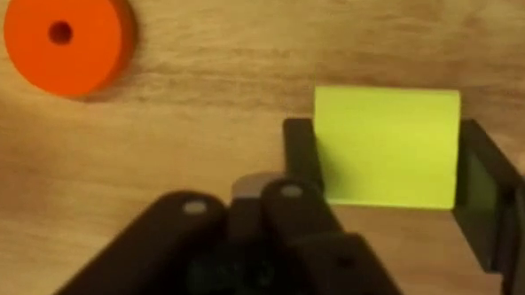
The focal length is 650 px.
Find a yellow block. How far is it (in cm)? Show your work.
Pixel: (387, 128)
Endpoints: (317, 144), (457, 150)
Size in pixels = √((457 − 317)² + (150 − 144)²) = 140 px
Physical size ≈ 3.3 cm
Distance = focal length × physical size ÷ size in pixels = 650 × 3.3 ÷ 140 = 15.3 cm
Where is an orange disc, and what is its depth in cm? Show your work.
Pixel: (67, 27)
Endpoints: (3, 32), (135, 32)
Size in pixels = 135 − 3 = 132 px
Physical size ≈ 3.8 cm
Distance = focal length × physical size ÷ size in pixels = 650 × 3.8 ÷ 132 = 18.7 cm
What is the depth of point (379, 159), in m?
0.156
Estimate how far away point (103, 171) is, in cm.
20.1
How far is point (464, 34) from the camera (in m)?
0.180
